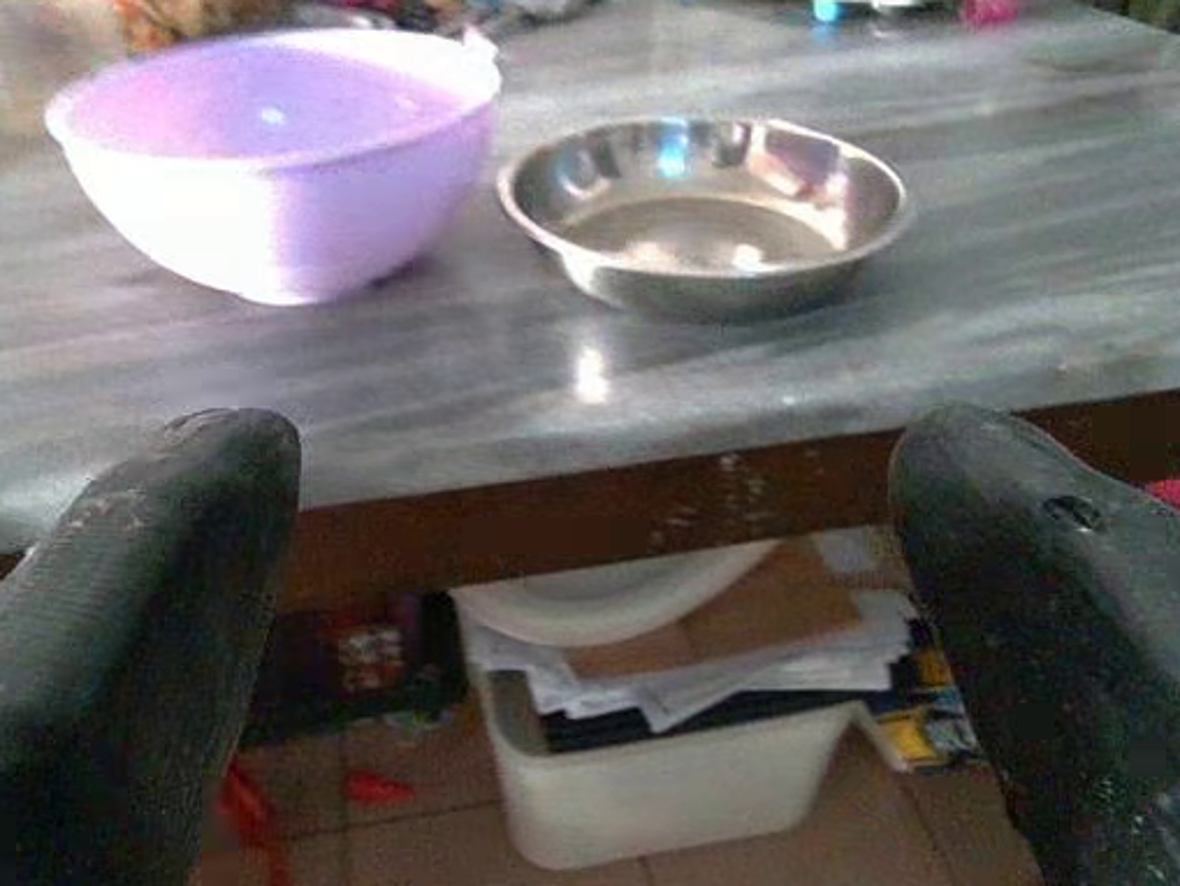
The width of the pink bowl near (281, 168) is 0.126 meters.
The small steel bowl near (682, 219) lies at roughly 0.352 meters from the camera.
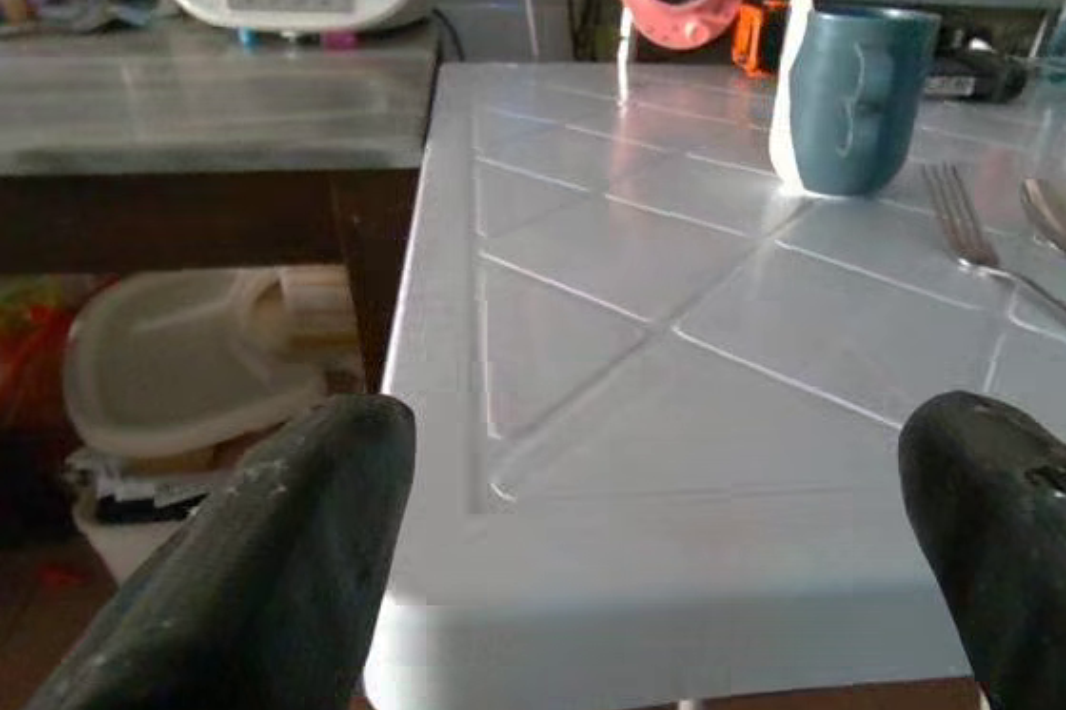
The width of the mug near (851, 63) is 0.072 meters.
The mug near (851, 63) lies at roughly 0.383 meters from the camera.
